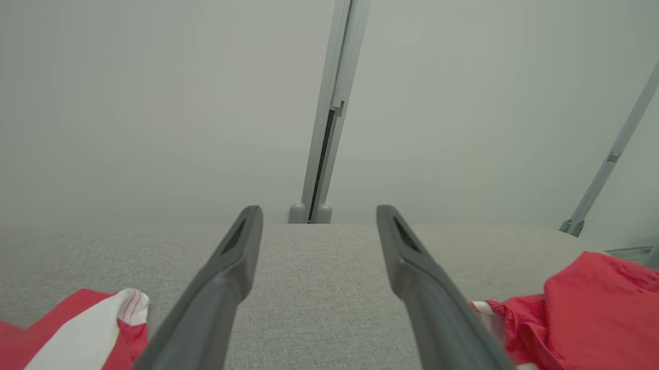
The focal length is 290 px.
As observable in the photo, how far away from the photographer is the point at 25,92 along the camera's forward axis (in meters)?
0.48

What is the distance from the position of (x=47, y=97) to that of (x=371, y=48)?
633 millimetres

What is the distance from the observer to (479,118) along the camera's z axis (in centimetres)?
79.3

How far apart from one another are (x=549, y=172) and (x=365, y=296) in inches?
38.84

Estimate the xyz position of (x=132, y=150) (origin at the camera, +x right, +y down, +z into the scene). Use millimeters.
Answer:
(-405, -71, 580)

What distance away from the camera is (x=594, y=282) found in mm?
267

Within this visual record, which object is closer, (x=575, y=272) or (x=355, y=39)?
(x=575, y=272)

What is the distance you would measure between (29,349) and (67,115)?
0.55 metres

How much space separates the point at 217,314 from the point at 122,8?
0.63 metres

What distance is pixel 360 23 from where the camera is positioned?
60.7cm

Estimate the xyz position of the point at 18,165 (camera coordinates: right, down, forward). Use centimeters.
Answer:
(-60.5, -3.9, 52.6)

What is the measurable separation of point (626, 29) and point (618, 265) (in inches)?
36.25

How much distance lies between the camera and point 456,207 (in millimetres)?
912

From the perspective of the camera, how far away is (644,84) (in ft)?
2.99

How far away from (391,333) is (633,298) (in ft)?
0.76

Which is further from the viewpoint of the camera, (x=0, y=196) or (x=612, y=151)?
(x=612, y=151)

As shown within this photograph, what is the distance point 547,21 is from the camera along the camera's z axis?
725mm

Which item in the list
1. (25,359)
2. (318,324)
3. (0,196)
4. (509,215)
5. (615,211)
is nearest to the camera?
(25,359)

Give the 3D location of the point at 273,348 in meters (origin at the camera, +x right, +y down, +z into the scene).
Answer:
(-0.042, 0.123, 0.210)

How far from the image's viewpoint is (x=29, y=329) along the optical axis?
0.17 meters

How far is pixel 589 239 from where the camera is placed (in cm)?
119.2

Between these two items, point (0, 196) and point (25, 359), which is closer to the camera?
point (25, 359)

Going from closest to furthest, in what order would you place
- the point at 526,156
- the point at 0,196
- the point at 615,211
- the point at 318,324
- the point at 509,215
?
the point at 318,324 → the point at 0,196 → the point at 526,156 → the point at 509,215 → the point at 615,211
